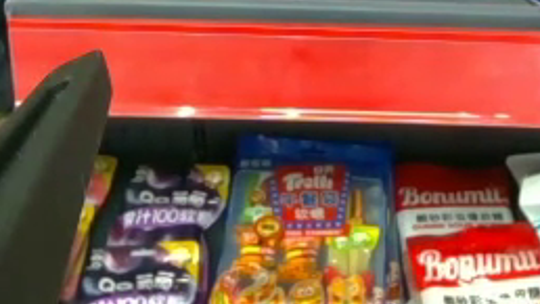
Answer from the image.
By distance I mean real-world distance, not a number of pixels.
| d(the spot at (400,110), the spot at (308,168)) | 42.2 cm |
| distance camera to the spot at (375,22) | 27.2 cm |
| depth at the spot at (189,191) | 71.6 cm |
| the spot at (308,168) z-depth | 70.1 cm |
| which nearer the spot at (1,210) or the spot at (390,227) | the spot at (1,210) |
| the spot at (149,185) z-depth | 72.7 cm |
